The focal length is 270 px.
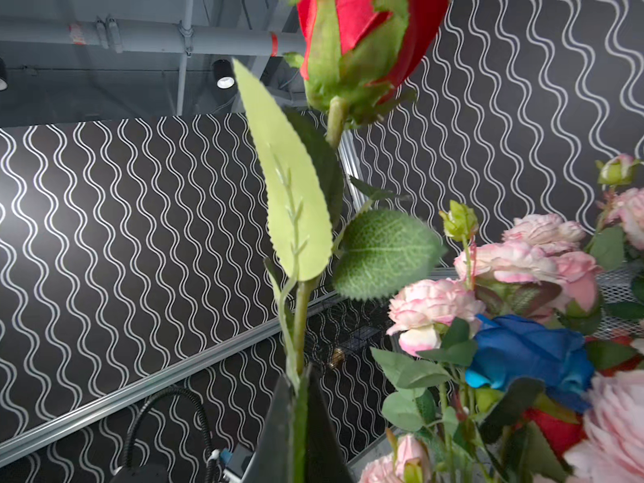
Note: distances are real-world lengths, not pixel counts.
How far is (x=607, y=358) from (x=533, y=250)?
0.567ft

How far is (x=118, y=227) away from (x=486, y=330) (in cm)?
66.5

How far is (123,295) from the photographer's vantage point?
1.801ft

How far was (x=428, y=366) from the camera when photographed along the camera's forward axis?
0.217m

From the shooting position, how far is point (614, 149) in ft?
1.525

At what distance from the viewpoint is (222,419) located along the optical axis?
2.088 feet

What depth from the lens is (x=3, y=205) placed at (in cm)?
45.7

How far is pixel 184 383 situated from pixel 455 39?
93.0 cm

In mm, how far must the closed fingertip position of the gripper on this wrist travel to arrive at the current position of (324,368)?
757

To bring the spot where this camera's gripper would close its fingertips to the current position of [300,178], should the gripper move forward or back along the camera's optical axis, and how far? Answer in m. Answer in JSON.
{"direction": "back", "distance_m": 0.018}

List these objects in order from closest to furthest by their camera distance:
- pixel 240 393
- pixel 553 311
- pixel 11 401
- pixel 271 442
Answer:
pixel 271 442, pixel 553 311, pixel 11 401, pixel 240 393

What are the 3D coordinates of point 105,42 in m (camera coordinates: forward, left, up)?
(1.613, 1.423, 1.225)

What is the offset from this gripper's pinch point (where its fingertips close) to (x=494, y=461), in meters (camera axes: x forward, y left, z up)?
(0.084, -0.114, -0.077)

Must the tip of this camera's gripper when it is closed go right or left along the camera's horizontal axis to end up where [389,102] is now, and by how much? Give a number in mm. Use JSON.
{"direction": "right", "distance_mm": 35}

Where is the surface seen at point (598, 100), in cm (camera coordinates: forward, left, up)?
(46.5, -43.1, 20.8)

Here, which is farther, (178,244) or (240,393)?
(240,393)

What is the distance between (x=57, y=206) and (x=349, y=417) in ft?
2.910

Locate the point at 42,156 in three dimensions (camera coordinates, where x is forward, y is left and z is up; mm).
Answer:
(492, 570, 162)

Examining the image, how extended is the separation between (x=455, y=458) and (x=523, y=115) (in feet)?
1.880

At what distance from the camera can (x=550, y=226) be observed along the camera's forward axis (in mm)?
344

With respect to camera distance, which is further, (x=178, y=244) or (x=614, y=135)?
(x=178, y=244)

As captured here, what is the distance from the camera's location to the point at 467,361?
0.627 feet

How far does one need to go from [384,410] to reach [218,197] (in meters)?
0.579

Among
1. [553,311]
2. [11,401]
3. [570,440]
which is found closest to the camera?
[570,440]

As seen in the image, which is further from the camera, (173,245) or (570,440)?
(173,245)

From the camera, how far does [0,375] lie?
441 millimetres

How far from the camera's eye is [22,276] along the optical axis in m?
0.466
